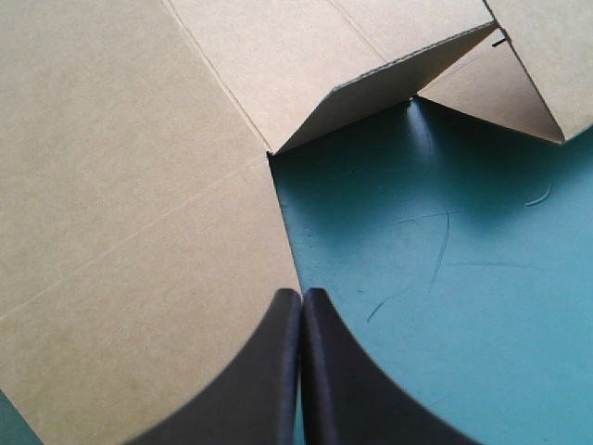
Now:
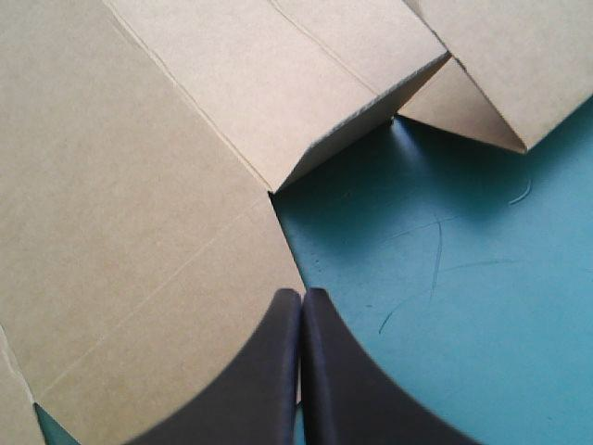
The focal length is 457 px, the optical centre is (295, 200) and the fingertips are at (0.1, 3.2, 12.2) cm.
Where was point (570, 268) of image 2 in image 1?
[585, 280]
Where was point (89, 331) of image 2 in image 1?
[41, 274]
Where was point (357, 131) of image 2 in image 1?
[374, 103]
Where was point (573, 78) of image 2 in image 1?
out of view
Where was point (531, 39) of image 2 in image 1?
[584, 23]
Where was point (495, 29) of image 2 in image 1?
[547, 5]
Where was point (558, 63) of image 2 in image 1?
out of view
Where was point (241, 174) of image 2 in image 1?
[240, 130]
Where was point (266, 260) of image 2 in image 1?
[254, 225]
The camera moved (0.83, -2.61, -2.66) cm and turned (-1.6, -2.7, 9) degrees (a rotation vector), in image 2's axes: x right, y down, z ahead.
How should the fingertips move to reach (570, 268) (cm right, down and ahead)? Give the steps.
Same point in image 1: (585, 280)
Lens distortion: small
Corrected for the turn = (585, 280) rotated by (1.6, 2.7, -9) degrees = (623, 220)
Shift in x = 623 - 570 = 53 px
Pixels from centre = 623 - 295 = 328 px
Depth = (focal length * move right - pixels from centre * move ahead) / shift = (457 * 0.83 - 328 * (-2.66)) / 53 = (379.31 - (-872.48)) / 53 = 1251.79 / 53 = 23.6 cm
Right of the camera: about 14.0 cm
Down from the camera: about 3.4 cm
Offset = (right, down, depth) - fingertips = (14.0, 3.4, 23.6) - (0.1, 3.2, 12.2) = (13.9, 0.2, 11.4) cm
Between the fingers? no
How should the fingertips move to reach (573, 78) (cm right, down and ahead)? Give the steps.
Same point in image 1: out of view, so can't triangulate
Estimated depth: about 21.1 cm
Right of the camera = (x - centre x) * depth / focal length = (573 - 295) * 21.1 / 457 = 12.8 cm
Down from the camera = (y - centre y) * depth / focal length = (78 - 200) * 21.1 / 457 = -5.6 cm
Offset = (right, down, depth) - fingertips = (12.8, -5.6, 21.1) - (0.1, 3.2, 12.2) = (12.7, -8.8, 8.9) cm
Between the fingers? no
